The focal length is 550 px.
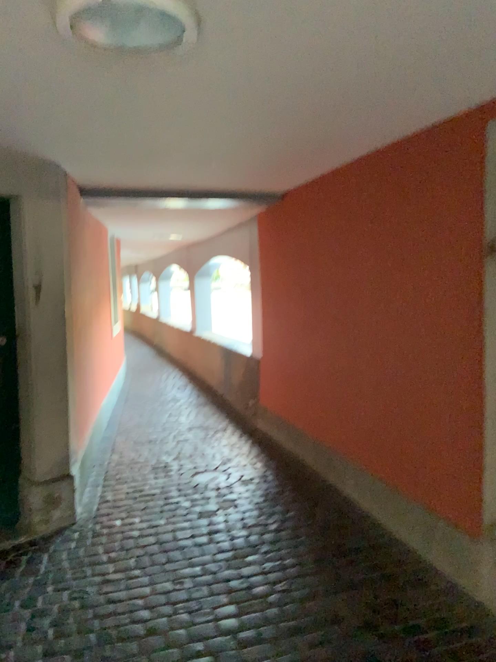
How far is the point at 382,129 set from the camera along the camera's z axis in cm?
256

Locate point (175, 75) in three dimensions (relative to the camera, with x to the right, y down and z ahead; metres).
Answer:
(-0.24, -0.83, 1.83)

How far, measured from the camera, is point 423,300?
2713 mm

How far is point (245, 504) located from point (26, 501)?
4.20 feet

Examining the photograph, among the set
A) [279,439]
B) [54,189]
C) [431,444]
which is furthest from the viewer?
[279,439]

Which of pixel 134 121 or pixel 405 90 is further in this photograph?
pixel 134 121

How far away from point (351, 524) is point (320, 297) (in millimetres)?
1498

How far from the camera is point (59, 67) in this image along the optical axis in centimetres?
173

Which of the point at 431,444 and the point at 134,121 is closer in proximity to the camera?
the point at 134,121

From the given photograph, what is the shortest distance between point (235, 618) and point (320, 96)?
2116 mm

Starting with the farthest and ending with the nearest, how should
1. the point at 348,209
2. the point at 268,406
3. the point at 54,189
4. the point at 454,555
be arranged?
the point at 268,406 > the point at 348,209 > the point at 54,189 > the point at 454,555

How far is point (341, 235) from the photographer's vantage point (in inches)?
138

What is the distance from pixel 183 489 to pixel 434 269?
2156mm

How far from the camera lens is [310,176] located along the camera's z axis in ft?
11.9

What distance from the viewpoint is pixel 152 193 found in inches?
154

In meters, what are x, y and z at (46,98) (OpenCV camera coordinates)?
(-0.72, -0.81, 1.99)

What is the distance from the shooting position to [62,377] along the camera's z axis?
3.12 meters

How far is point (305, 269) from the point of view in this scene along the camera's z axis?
4059mm

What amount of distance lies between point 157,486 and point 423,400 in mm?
1913

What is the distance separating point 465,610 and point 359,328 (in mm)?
1562

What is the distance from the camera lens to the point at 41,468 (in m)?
3.14

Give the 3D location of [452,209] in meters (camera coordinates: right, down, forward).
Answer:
(0.92, -0.51, 2.48)

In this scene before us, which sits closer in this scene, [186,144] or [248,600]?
[248,600]
